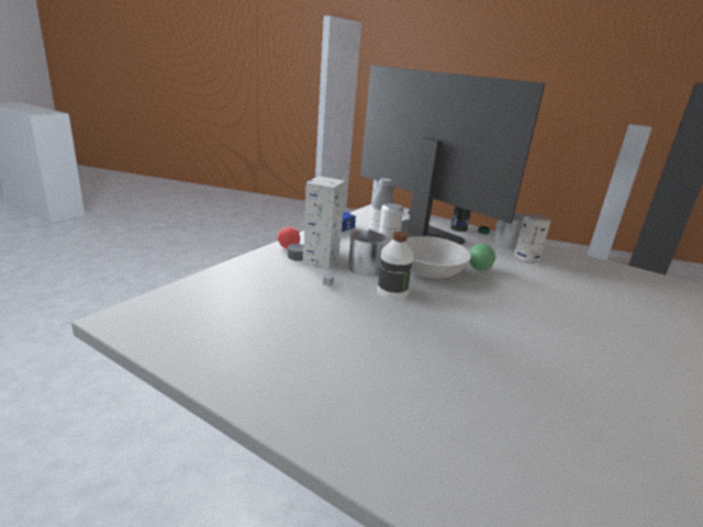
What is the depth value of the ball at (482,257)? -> 111 cm
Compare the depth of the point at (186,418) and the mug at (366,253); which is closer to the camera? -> the mug at (366,253)
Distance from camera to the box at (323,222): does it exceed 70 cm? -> yes
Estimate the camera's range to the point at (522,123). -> 105 cm
